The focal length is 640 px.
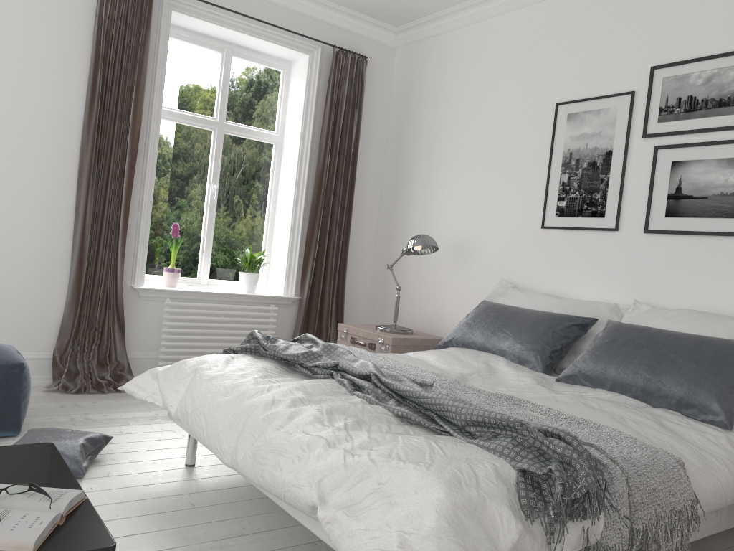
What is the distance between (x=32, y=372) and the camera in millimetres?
4067

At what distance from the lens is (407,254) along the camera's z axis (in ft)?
14.5

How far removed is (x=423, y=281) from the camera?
5023 mm

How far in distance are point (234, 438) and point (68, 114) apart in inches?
111

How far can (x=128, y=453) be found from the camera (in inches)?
119

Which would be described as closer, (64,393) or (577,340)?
(577,340)

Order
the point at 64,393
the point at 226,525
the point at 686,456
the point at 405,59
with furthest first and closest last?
the point at 405,59 > the point at 64,393 > the point at 226,525 > the point at 686,456

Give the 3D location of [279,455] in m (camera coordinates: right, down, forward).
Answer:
(-0.27, 0.55, 1.95)

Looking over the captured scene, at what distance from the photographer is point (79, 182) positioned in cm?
411

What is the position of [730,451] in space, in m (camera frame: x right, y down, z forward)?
(1.31, 0.63, 2.29)

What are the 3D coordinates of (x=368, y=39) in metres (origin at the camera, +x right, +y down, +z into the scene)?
(0.01, -1.99, 5.36)

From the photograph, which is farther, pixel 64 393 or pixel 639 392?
pixel 64 393

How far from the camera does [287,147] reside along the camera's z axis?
5.25 meters

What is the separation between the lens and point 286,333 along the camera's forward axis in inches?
202

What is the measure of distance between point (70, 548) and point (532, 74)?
3900 millimetres

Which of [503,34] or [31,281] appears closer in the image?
[31,281]

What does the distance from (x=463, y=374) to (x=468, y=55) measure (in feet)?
8.98

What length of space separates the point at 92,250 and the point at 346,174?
6.72ft

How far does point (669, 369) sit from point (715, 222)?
38.5 inches

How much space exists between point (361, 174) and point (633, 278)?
8.41 feet

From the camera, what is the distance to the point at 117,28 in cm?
411

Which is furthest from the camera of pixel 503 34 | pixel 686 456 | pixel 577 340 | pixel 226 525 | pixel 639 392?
pixel 503 34

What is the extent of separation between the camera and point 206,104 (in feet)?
16.3
